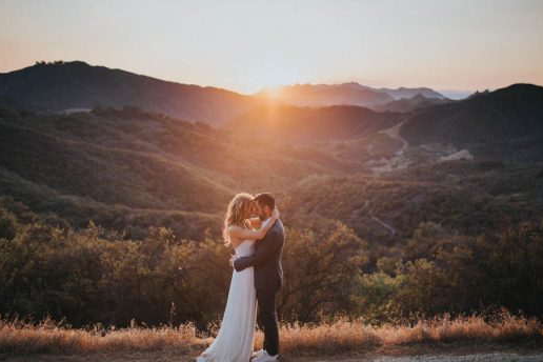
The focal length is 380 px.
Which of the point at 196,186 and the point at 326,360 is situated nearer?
the point at 326,360

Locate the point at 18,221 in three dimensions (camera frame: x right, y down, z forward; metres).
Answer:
(-17.65, 2.83, 25.87)

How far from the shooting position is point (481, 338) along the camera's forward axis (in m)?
6.76

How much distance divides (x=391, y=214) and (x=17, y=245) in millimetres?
33808

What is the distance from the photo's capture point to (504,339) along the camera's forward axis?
6703 mm

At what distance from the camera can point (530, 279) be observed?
1014 centimetres

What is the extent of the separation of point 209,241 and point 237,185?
169 ft

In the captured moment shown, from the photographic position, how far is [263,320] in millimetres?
5780

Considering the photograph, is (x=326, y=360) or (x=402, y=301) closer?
(x=326, y=360)

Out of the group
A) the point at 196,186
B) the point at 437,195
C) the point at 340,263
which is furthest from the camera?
the point at 196,186

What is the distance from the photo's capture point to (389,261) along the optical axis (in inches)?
999

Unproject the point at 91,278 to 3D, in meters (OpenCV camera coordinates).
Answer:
(-6.65, 3.59, 13.76)

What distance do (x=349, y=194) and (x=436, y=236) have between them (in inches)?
715

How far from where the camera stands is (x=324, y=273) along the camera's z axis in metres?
13.3

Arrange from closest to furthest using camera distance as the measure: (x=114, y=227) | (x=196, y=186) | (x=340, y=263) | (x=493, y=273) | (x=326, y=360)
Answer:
(x=326, y=360) → (x=493, y=273) → (x=340, y=263) → (x=114, y=227) → (x=196, y=186)

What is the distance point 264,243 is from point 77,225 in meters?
31.4

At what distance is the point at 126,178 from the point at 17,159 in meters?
13.7

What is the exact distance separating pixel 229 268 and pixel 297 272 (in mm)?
2378

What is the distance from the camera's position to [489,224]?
3180 cm

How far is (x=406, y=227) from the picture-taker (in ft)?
118

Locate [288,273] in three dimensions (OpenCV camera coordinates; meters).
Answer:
(0.59, 3.13, 12.88)

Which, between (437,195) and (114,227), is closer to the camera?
(114,227)

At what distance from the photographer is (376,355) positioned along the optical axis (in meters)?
6.29
